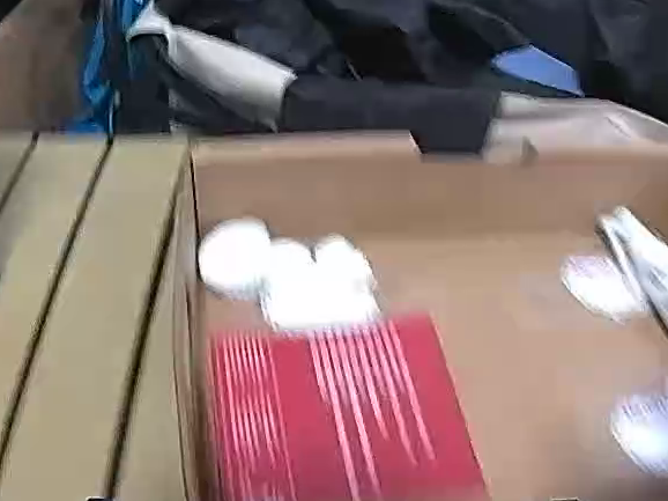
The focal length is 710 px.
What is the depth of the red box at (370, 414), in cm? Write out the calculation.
Real size ≈ 10.8 cm
Edges: (213, 431), (461, 405)
Size in the image = sqrt((461 - 213)^2 + (431 - 405)^2) = 249 px
Depth = focal length * real size / size in the image = 710 * 10.8 / 249 = 30.8 cm
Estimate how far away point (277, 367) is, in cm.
31.3
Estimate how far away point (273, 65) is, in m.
0.545
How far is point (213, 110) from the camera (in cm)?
56.4
